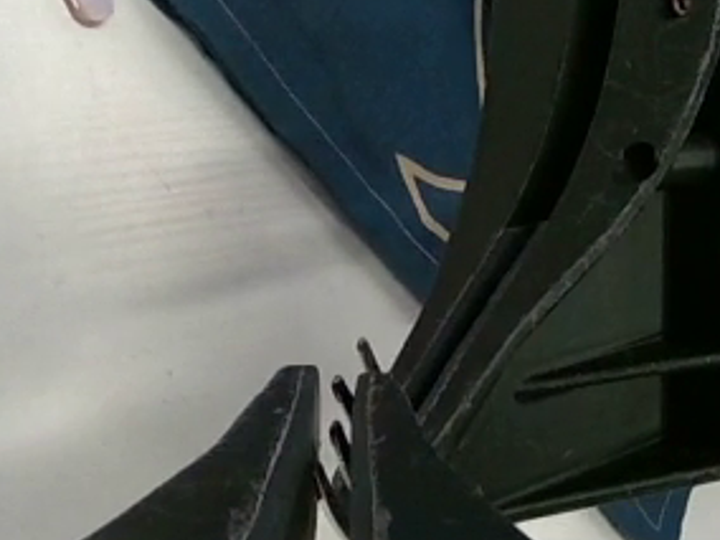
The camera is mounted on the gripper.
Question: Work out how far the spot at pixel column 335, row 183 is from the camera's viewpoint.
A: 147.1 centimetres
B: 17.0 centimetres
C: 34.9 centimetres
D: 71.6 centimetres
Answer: C: 34.9 centimetres

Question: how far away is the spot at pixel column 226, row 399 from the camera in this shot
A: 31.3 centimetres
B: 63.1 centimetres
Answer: A: 31.3 centimetres

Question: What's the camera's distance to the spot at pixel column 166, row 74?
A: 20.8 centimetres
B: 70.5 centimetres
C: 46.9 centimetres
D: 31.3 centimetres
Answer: D: 31.3 centimetres

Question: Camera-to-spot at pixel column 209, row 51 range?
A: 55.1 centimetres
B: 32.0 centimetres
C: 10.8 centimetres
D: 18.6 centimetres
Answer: B: 32.0 centimetres

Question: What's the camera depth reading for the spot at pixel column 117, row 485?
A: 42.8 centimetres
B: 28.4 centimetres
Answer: B: 28.4 centimetres

